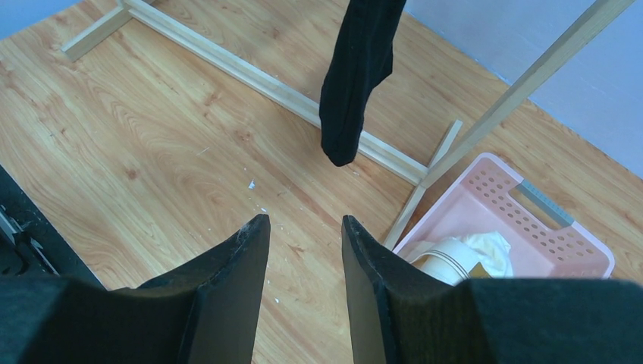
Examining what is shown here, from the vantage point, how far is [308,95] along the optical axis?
55.6 centimetres

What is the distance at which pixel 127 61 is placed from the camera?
543mm

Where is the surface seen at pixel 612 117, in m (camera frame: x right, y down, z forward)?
(0.481, -0.102, 0.528)

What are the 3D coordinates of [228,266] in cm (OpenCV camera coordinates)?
(-2.4, 2.3, 8.6)

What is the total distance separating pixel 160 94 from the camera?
1.720 feet

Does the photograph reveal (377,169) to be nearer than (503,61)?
Yes

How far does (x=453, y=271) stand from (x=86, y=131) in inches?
21.40

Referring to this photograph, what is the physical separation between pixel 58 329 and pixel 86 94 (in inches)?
23.86

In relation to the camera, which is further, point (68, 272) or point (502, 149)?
point (502, 149)

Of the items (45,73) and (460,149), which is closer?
(460,149)

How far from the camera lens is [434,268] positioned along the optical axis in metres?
0.367

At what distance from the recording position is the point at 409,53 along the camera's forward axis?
61.6cm

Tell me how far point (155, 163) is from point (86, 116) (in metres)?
0.139

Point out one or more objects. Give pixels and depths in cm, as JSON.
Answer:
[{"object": "pink basket", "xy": [565, 243], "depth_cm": 44.1}, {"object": "cream briefs", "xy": [485, 246], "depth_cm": 39.9}]

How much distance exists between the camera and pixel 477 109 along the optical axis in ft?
1.906

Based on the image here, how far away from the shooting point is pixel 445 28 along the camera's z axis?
0.628 meters

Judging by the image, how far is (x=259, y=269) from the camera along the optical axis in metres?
0.121

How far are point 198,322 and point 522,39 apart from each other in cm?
65.9
